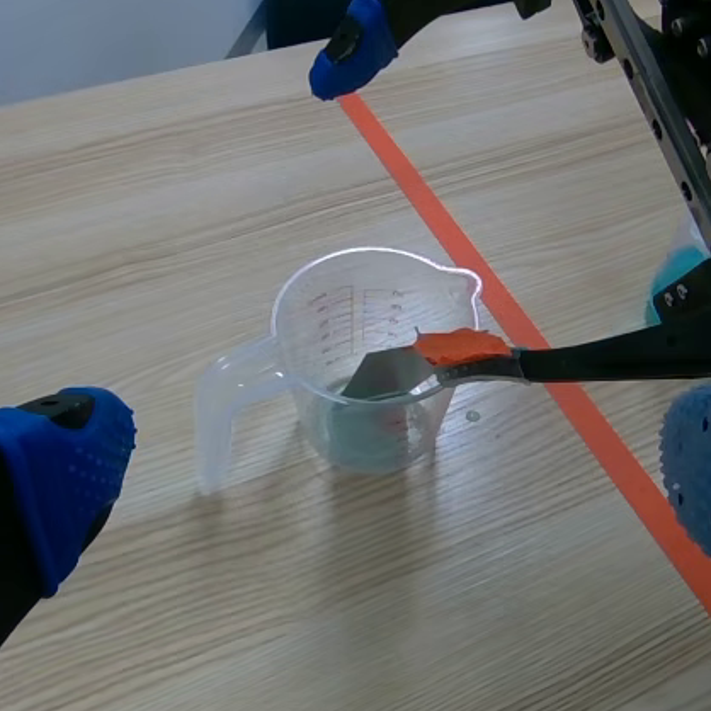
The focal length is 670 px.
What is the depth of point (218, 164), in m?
0.494
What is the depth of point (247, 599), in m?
0.316
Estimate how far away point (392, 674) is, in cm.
29.8
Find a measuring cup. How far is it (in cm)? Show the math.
Location: (358, 301)
Edge pixels: (325, 257), (349, 468)
Size in the image = √((349 - 325)² + (468 - 257)²) = 212 px
True size ≈ 10.9 cm
Distance from the camera = focal length · true size / size in the image = 670 · 10.9 / 212 = 34.4 cm
